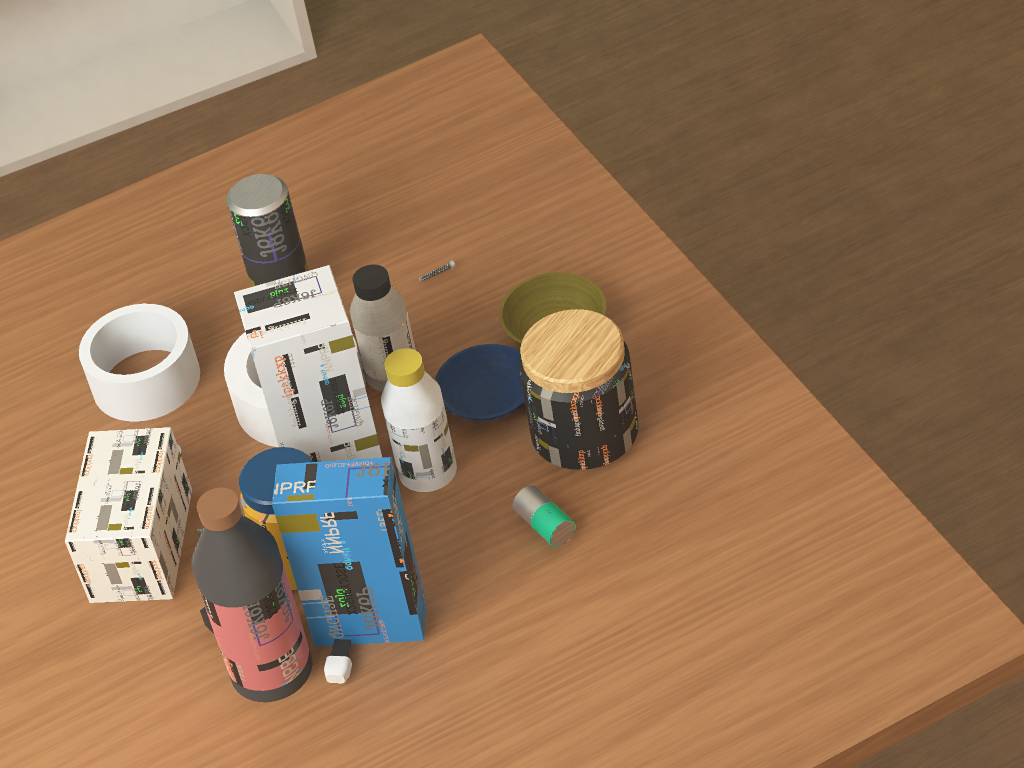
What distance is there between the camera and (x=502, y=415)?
196.4cm

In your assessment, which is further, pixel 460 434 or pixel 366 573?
pixel 460 434

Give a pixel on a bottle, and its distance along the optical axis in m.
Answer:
(417,423), 1.883 m

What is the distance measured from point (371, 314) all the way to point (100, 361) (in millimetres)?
265

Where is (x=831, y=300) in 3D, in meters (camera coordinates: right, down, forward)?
(0.431, -0.113, 3.200)

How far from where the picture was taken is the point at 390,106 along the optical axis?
2.291m

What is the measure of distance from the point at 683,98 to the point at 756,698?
1887 millimetres

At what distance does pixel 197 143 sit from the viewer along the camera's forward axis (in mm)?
3597

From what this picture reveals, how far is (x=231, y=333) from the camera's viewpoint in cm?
210.0

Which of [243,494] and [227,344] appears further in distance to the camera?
[227,344]

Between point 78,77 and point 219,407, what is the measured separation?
1.803 meters

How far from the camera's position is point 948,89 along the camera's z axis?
11.377 ft

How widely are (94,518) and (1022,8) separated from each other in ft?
7.026

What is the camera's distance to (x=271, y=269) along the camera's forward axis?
2.051 m

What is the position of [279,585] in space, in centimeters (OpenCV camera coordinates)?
(-17.1, 14.8, 174.4)

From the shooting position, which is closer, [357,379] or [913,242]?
[357,379]

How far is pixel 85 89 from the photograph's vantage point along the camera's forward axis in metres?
3.695

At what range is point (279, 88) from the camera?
366.5 cm

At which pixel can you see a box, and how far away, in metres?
[350, 550], 1.759 metres
